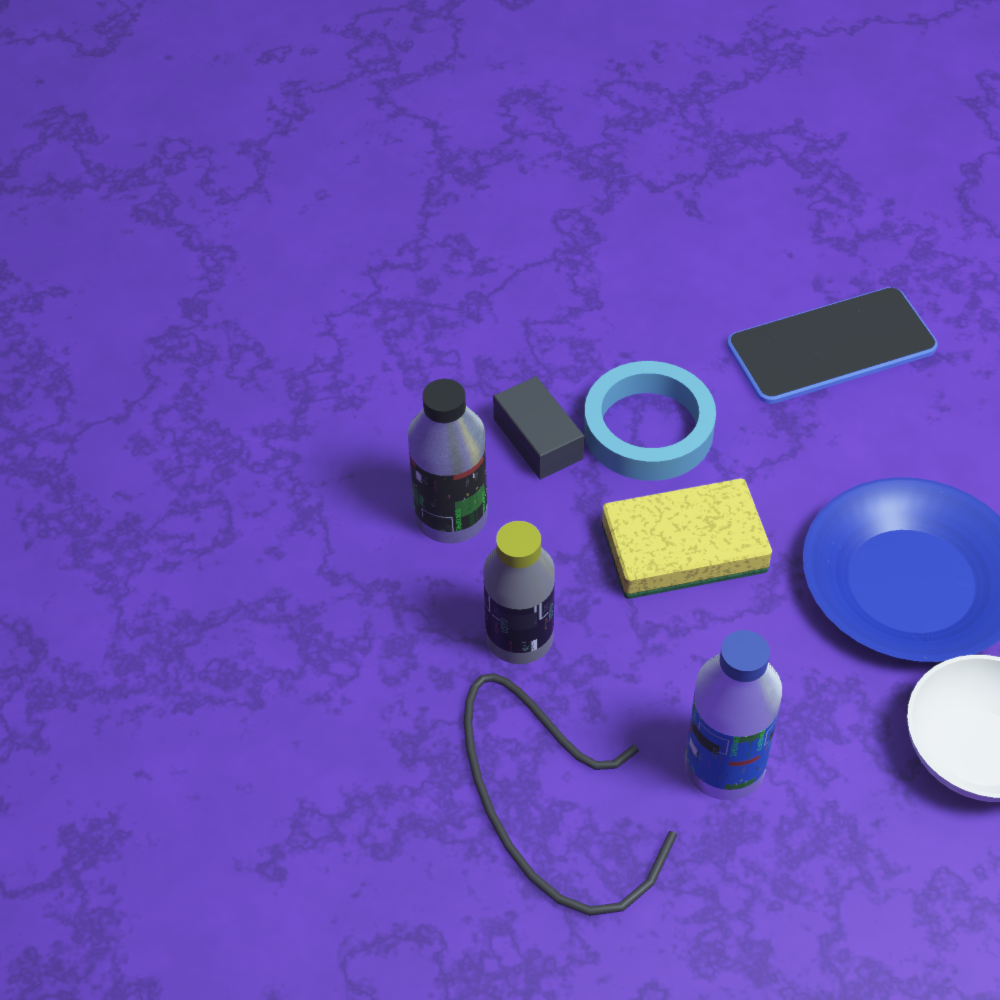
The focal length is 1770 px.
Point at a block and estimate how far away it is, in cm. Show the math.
Position in the image: (538, 427)
Edge pixels: (509, 388), (568, 465)
Size in pixels = sqrt((568 - 509)^2 + (465 - 388)^2) = 97 px
True size: about 7.7 cm
Distance from the camera = focal length * true size / size in pixels = 1770 * 7.7 / 97 = 140.5 cm
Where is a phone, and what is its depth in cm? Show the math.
Position in the image: (831, 345)
Edge pixels: (742, 371), (920, 318)
Size in pixels = sqrt((920 - 742)^2 + (371 - 318)^2) = 186 px
True size: about 15.9 cm
Distance from the camera = focal length * true size / size in pixels = 1770 * 15.9 / 186 = 151.3 cm
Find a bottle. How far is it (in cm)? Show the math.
Position in the image: (519, 595)
Edge pixels: (484, 592), (553, 592)
Size in pixels = 553 - 484 = 69 px
True size: about 4.7 cm
Distance from the camera = focal length * true size / size in pixels = 1770 * 4.7 / 69 = 120.6 cm
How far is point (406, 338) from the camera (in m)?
1.453
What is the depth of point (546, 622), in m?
1.235
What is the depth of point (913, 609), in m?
1.280
